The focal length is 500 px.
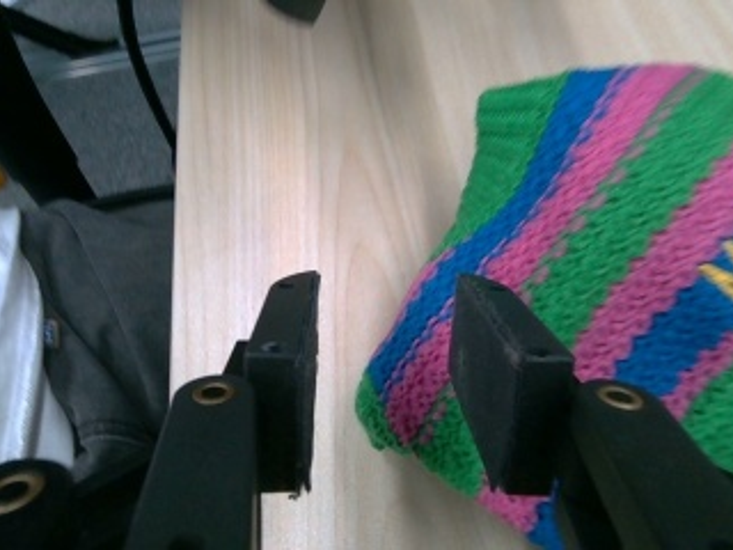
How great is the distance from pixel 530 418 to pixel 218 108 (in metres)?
0.186

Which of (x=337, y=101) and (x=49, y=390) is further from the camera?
(x=49, y=390)

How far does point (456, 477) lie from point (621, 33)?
0.187 meters

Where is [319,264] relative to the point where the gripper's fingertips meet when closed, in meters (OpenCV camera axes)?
(-0.019, -0.010, 0.062)

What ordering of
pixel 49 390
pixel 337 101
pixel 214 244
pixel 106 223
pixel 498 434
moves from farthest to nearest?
1. pixel 106 223
2. pixel 49 390
3. pixel 337 101
4. pixel 214 244
5. pixel 498 434

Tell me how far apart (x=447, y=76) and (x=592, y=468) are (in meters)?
0.177

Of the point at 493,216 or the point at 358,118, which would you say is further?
the point at 358,118

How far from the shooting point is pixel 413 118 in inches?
7.77

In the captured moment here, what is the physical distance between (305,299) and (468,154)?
12.2cm

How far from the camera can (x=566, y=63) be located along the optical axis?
0.663ft

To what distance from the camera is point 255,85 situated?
21.2 centimetres

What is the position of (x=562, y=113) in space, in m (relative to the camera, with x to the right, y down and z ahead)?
(0.053, -0.044, 0.140)

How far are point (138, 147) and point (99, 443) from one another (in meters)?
0.966

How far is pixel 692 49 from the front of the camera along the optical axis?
0.652ft

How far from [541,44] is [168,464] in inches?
8.40

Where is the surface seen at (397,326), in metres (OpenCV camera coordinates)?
(0.008, 0.014, 0.135)

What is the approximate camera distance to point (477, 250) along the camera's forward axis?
13.6 cm

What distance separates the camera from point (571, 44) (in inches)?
8.08

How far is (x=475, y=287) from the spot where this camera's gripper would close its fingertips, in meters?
0.028

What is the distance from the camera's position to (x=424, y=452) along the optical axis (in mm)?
118

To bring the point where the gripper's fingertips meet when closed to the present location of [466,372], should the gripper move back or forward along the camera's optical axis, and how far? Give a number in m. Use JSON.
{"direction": "back", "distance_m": 0.022}

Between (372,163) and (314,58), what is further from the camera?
(314,58)

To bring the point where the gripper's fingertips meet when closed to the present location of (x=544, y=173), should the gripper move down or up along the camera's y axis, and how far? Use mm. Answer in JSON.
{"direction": "up", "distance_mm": 34}

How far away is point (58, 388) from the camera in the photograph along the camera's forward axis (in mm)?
247

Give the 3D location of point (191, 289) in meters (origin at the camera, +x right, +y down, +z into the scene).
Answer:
(-0.063, 0.005, 0.175)

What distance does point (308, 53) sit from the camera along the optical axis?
0.217 meters

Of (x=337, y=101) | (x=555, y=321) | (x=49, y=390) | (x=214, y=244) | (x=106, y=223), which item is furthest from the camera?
(x=106, y=223)
